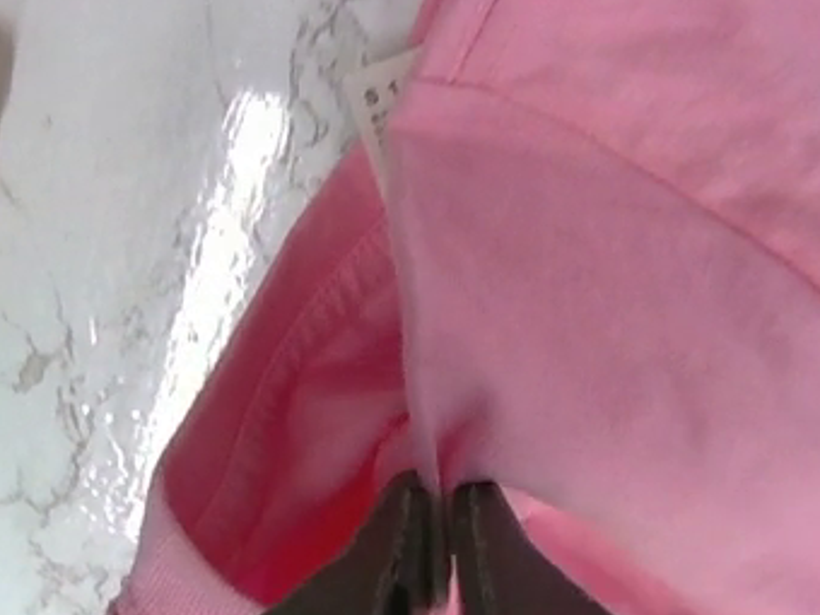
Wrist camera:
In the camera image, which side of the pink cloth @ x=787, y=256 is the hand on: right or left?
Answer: Left
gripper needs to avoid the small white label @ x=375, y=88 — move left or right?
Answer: Right
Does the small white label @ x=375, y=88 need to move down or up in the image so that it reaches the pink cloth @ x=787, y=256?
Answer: Down
